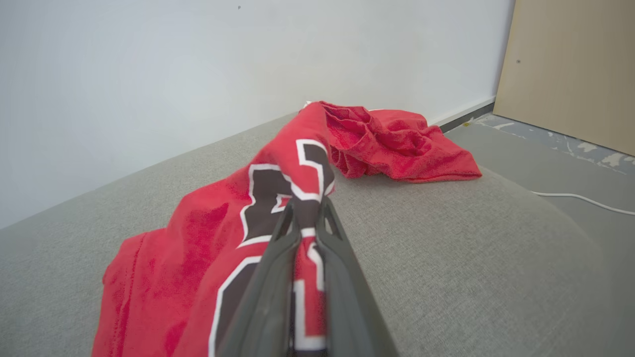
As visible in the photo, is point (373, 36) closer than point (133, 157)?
No

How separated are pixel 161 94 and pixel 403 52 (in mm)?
684

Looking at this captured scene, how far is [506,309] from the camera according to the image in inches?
6.28

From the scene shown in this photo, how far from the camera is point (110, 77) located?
1.578ft

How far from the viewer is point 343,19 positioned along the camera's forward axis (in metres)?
0.625

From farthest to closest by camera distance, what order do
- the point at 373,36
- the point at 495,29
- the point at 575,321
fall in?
the point at 495,29, the point at 373,36, the point at 575,321

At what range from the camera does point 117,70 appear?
1.577ft

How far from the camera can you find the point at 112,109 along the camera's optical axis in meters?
0.506

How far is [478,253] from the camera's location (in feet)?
0.644

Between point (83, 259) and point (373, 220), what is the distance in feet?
0.961

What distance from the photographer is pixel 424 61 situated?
791mm

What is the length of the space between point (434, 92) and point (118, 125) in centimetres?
95.2

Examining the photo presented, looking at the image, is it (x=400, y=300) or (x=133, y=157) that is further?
(x=133, y=157)

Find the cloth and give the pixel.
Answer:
(223, 233)

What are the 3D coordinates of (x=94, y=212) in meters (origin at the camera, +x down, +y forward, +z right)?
(0.020, 0.301, -0.286)

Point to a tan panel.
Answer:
(571, 69)

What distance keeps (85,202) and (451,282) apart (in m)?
0.455

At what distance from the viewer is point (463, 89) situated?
925 mm

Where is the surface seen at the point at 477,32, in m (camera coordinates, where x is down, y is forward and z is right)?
(-0.583, 0.835, 0.565)
